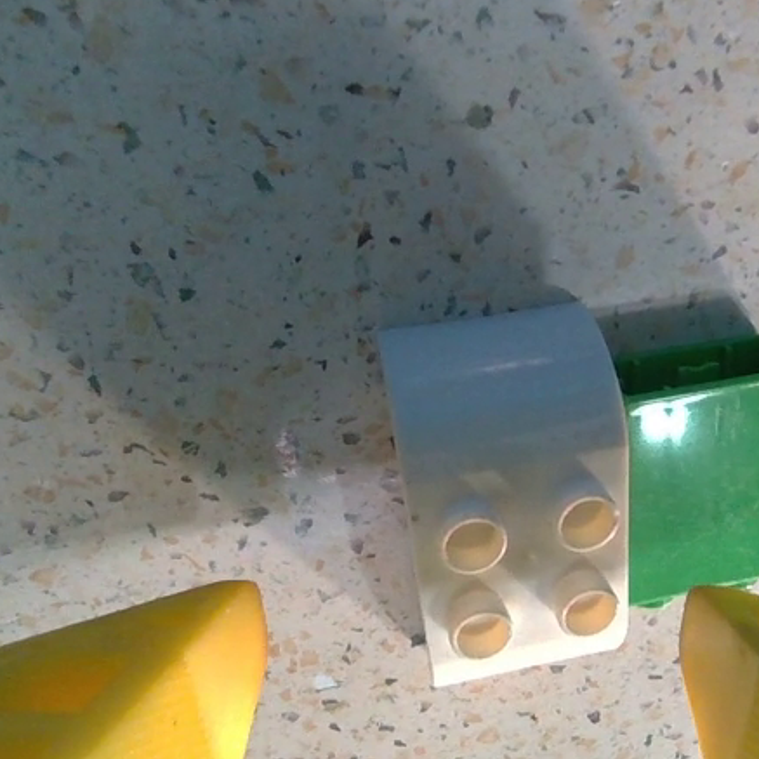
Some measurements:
Input: Does nudging the green lego at (718, 469) on its left side, as the camera sees it, move it farther or closer, relative to the white lego at (506, 478)?
Output: farther
Input: If the green lego at (718, 469) and the white lego at (506, 478) swapped places, would the green lego at (718, 469) end up farther left in the picture?
Output: yes
